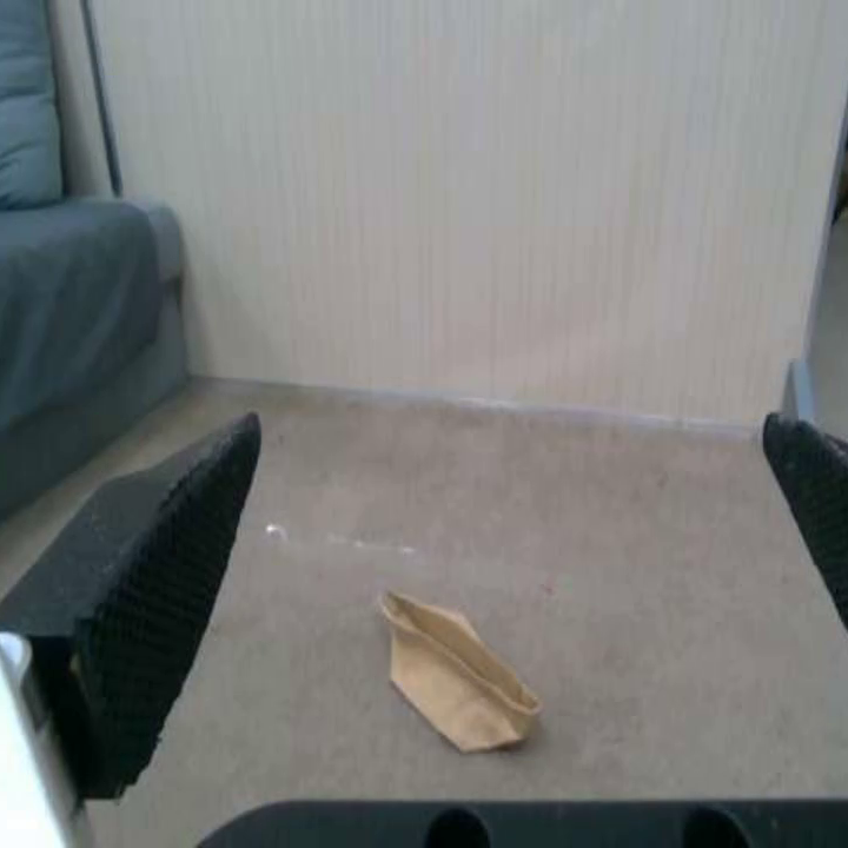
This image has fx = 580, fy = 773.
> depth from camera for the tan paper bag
About 23.2in
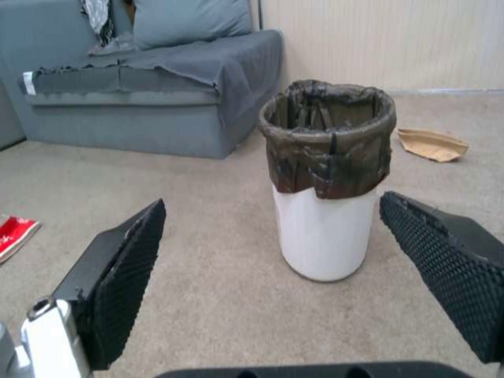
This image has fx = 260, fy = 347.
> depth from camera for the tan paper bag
About 34.1in
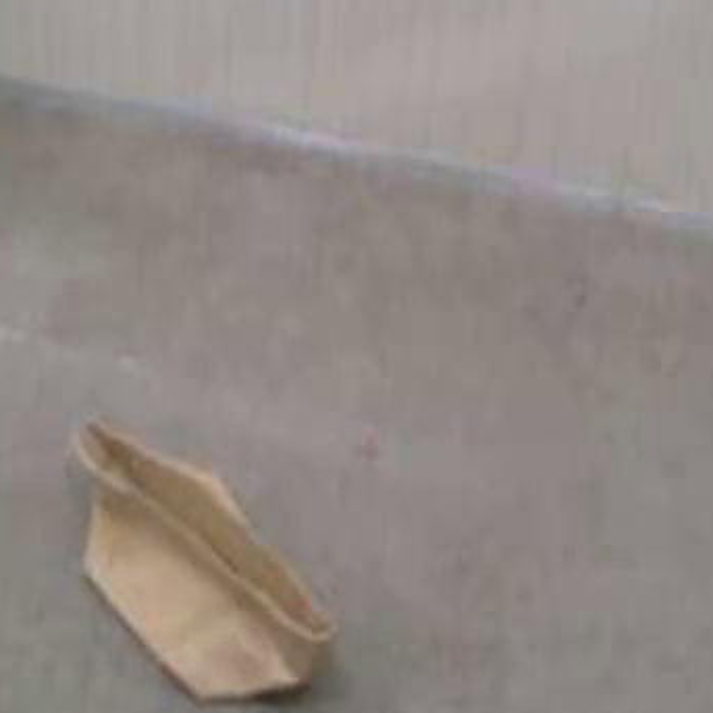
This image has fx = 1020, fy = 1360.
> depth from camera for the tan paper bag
About 23.9in
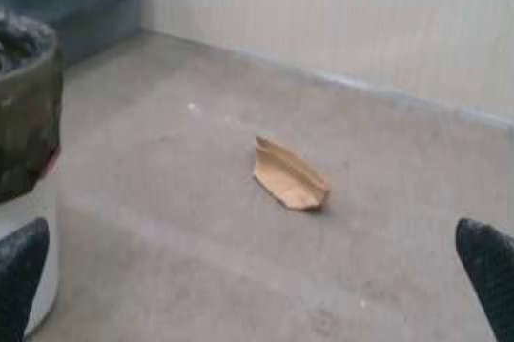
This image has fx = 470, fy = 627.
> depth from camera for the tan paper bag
About 35.4in
